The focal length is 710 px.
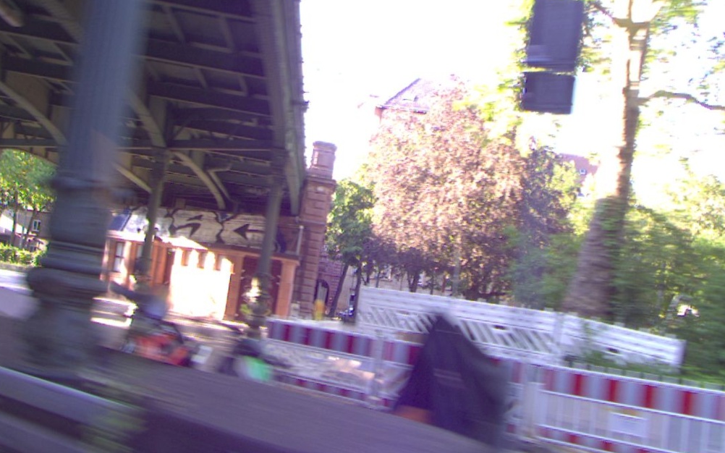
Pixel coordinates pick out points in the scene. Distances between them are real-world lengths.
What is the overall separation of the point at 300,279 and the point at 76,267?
86.9 ft

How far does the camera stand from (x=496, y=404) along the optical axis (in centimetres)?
431

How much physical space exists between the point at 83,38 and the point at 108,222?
2.99 feet

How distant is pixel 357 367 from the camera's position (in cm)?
1417

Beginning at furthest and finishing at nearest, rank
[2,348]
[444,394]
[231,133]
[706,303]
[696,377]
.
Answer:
[231,133] > [706,303] > [696,377] > [2,348] > [444,394]

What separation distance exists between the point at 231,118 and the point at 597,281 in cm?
985

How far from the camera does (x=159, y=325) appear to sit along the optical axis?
6.14 metres

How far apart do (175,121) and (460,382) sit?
17.0 metres

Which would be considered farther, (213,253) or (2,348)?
(213,253)

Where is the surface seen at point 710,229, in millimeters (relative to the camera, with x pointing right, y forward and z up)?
(26153, 53632, -240)

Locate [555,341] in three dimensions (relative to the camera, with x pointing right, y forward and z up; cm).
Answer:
(345, 1265, -198)

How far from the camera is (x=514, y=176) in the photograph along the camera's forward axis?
3620 cm

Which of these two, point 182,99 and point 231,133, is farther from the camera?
point 231,133

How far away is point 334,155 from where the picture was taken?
101 ft

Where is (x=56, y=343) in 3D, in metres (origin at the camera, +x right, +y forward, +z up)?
(-1.51, 3.51, -0.56)

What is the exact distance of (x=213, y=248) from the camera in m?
27.8

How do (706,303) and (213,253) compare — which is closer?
(706,303)

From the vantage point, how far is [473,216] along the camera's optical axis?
126ft

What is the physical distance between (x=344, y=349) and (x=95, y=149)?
6.96 m

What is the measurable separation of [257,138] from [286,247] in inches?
401

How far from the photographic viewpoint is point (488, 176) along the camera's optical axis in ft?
121

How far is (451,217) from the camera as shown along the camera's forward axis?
110ft

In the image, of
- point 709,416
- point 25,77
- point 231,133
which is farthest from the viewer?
point 231,133
